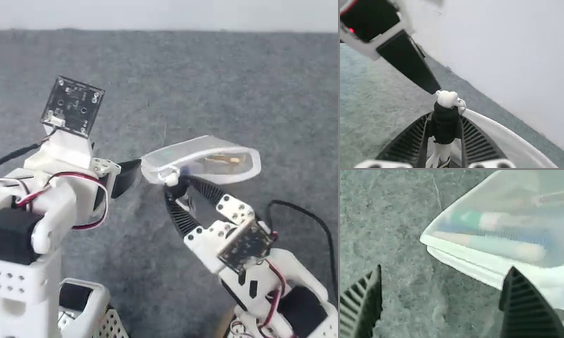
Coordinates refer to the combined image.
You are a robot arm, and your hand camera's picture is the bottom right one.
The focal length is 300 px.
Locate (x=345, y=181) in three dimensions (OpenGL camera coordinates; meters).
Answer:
(-0.126, 0.086, -0.338)

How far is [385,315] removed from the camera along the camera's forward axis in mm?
293

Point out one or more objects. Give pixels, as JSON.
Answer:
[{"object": "stationery", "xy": [499, 234]}]

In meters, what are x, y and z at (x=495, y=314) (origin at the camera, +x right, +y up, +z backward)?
(0.040, -0.056, -0.292)

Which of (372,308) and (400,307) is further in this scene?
(400,307)

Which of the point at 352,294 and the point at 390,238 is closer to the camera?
the point at 352,294

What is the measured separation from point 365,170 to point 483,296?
19.8cm

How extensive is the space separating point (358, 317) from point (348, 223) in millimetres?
247

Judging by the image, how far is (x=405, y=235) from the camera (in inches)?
12.30

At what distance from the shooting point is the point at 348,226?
32.0 cm

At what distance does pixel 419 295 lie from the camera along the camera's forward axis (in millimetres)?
297

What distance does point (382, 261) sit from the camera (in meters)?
0.306

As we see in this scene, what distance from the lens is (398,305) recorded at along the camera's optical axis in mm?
295

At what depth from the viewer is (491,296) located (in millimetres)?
296

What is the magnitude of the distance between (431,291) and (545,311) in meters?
0.204

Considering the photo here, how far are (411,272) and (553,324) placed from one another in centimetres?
21.8

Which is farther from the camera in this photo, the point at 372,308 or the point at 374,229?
the point at 374,229

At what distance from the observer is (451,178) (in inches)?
13.16
